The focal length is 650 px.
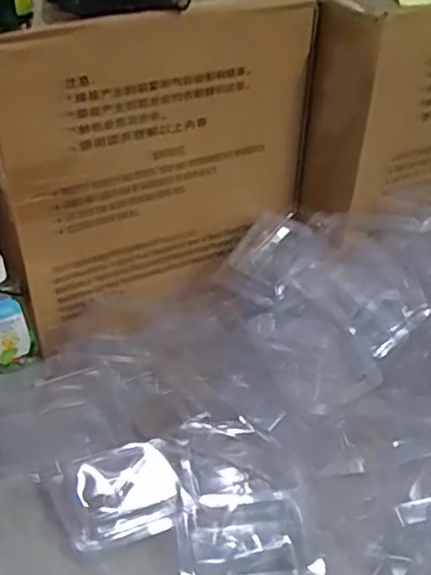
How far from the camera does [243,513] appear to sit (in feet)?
1.461

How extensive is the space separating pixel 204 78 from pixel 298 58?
8.8cm

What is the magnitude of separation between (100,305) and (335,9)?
32.1cm

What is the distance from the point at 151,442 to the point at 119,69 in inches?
10.92

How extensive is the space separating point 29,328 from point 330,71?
346 millimetres

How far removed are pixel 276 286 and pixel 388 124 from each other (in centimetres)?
17.0

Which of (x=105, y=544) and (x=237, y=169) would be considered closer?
(x=105, y=544)

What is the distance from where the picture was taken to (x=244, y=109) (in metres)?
0.586

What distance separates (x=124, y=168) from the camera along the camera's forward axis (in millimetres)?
551

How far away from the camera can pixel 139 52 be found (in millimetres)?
509

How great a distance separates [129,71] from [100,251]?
148 millimetres

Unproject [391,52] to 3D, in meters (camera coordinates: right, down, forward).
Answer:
(0.140, -0.184, 0.555)

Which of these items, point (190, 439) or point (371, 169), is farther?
point (371, 169)

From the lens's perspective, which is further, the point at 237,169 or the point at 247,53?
the point at 237,169

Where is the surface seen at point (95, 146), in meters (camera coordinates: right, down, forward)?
(-0.094, -0.108, 0.529)

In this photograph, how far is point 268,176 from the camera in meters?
0.637

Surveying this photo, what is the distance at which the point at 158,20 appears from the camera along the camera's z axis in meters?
0.510

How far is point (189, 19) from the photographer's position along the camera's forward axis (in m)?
0.523

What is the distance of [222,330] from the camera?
0.565 meters

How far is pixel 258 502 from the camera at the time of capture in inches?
17.75

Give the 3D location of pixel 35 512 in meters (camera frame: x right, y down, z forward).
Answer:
(-0.131, 0.163, 0.454)

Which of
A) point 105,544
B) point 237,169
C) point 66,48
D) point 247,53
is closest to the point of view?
point 105,544

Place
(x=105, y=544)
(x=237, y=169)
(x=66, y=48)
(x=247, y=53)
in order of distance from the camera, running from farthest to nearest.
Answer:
(x=237, y=169) > (x=247, y=53) > (x=66, y=48) > (x=105, y=544)
